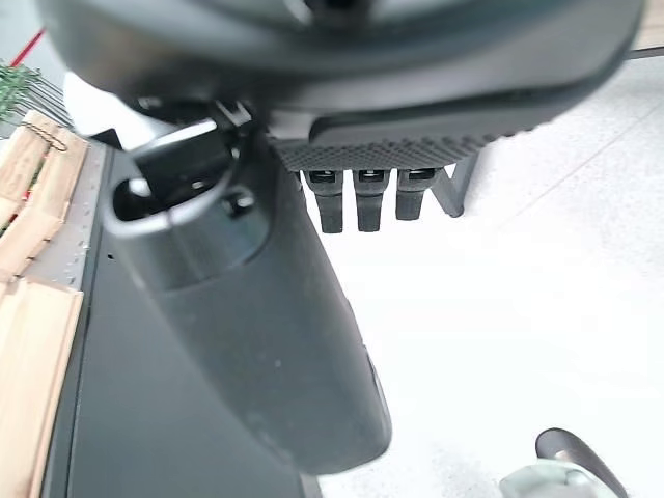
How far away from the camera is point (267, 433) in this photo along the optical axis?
0.07 metres

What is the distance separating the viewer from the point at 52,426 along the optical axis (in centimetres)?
35.2

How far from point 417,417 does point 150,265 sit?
557 millimetres

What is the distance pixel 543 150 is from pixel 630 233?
0.20 meters

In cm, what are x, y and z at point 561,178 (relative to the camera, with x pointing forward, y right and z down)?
(51.9, 38.3, -13.1)

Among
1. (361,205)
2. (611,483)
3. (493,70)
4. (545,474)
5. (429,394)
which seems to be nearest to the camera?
(493,70)

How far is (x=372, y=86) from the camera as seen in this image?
0.155 feet

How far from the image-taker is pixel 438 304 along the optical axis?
0.56 metres

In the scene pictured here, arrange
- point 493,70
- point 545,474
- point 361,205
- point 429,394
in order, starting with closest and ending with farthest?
point 493,70
point 361,205
point 545,474
point 429,394

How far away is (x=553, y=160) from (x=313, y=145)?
2.053ft

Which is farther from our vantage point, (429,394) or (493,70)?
(429,394)

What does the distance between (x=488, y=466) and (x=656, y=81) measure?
657 millimetres

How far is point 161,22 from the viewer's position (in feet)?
0.13

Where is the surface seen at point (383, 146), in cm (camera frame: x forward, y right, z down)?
(6.9, 1.2, -2.5)

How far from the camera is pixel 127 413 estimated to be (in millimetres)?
414

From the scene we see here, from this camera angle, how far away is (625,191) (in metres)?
0.46

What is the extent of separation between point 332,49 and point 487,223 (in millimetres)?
591

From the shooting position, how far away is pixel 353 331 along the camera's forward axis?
0.08 metres

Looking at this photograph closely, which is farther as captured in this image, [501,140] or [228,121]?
[501,140]

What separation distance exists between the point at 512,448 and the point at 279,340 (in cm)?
52.2

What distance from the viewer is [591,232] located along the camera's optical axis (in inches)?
18.41

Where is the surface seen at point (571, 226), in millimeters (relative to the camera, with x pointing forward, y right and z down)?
(486, 374, -48)
